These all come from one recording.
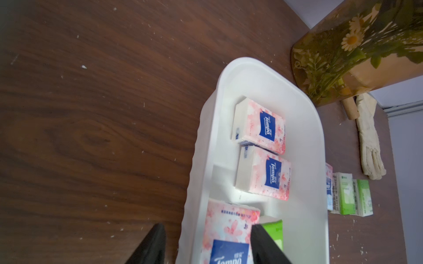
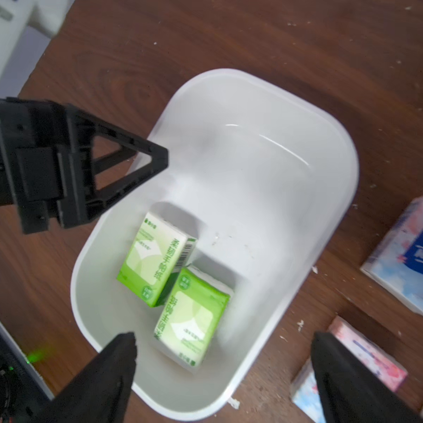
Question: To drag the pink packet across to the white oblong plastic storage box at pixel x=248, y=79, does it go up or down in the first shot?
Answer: up

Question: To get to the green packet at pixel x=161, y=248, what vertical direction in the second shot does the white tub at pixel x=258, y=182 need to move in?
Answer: down

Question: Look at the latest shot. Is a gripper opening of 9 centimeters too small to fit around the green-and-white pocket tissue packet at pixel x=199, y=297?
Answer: No.

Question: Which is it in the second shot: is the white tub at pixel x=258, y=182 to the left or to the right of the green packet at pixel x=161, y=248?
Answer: right

